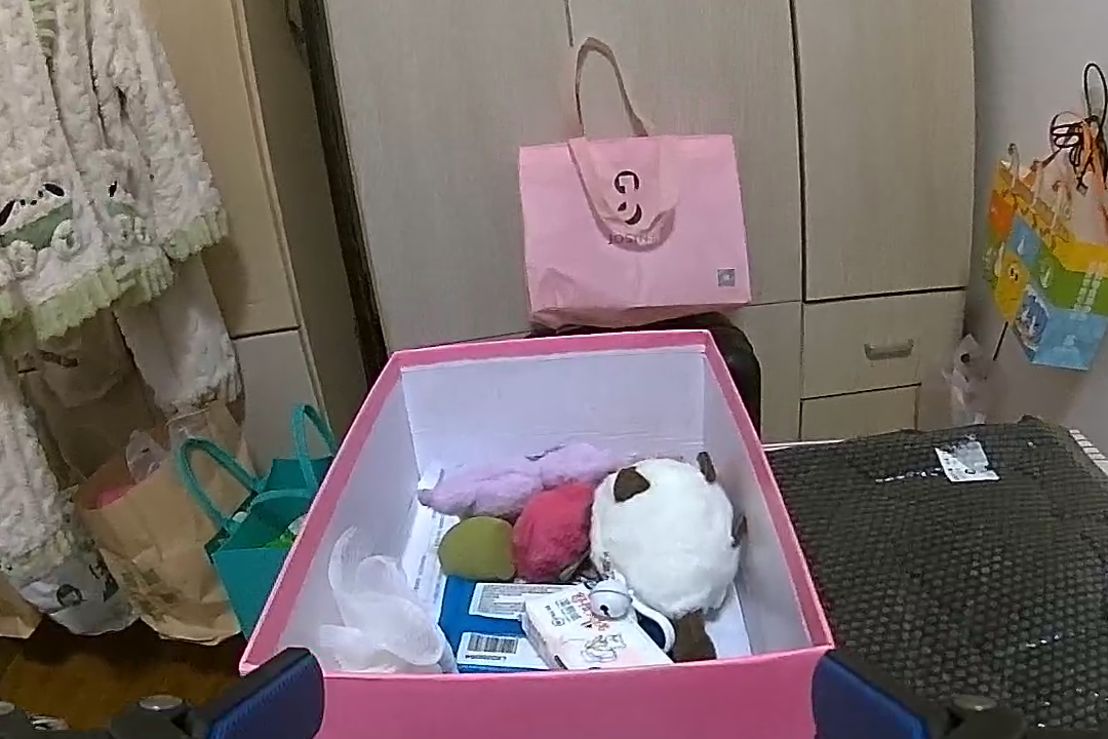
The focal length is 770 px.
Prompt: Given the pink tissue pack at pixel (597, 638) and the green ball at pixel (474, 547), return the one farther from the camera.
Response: My answer is the green ball.

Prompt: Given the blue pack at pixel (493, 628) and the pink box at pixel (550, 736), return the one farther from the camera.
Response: My answer is the blue pack.

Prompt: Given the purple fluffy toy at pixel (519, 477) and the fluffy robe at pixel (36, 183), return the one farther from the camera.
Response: My answer is the fluffy robe.

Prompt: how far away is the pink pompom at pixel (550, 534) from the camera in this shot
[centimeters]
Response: Maybe 40.6 cm.

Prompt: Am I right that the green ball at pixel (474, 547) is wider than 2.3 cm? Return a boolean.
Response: true

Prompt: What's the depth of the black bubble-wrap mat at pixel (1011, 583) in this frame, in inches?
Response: Its depth is about 15.5 in.

